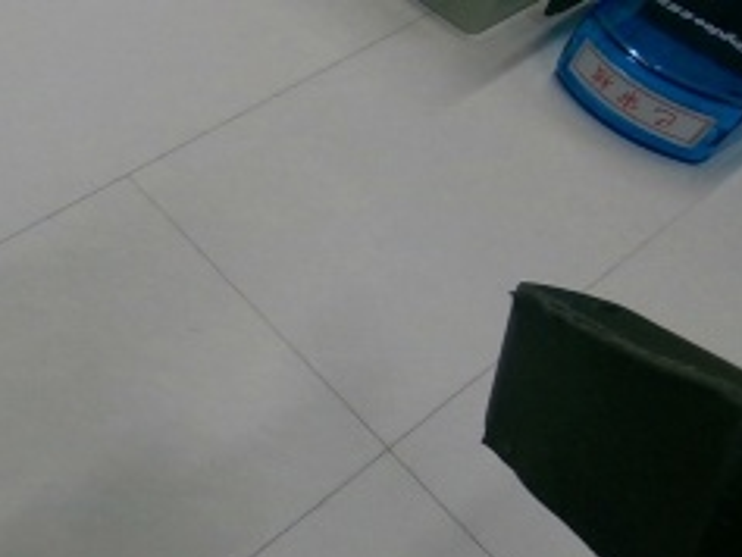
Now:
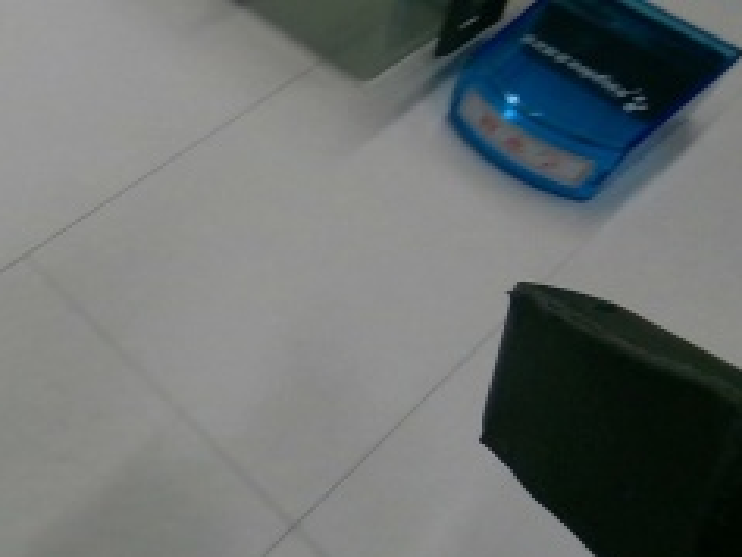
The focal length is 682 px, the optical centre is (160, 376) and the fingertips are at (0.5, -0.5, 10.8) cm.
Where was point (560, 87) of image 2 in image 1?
[685, 42]
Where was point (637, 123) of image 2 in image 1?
out of view
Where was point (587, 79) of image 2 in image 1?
[714, 36]
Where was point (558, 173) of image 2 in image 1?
[673, 132]
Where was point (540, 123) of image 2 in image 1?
[660, 77]
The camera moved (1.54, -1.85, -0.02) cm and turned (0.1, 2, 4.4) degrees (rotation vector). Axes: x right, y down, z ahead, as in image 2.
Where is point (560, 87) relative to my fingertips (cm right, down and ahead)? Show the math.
In image 1: (685, 42)
Lens distortion: small
Corrected for the turn = (685, 42) rotated by (-0.1, -2, -4.4) degrees = (622, 14)
Shift in y = 14 - 87 = -73 px
Pixels from centre = 14 - 376 = -362 px
Depth = (focal length * move down - pixels from centre * move ahead) / shift = (682 * (-1.85) - (-362) * (-0.02)) / (-73) = (-1261.7 - 7.24) / (-73) = -1268.94 / (-73) = 17.4 cm
Right of the camera: about 10.3 cm
Down from the camera: about -7.5 cm
From the fingertips = (right, down, depth) - fingertips = (10.3, -7.5, 17.4) - (0.5, -0.5, 10.8) = (9.8, -7.0, 6.6) cm
Between the fingers? no
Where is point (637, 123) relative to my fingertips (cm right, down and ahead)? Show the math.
In image 1: out of view, so can't triangulate
Depth by eye: about 16.9 cm
Right of the camera: about 12.0 cm
Down from the camera: about -6.3 cm
From the fingertips = (right, down, depth) - fingertips = (12.0, -6.3, 16.9) - (0.5, -0.5, 10.8) = (11.5, -5.8, 6.1) cm
Between the fingers? no
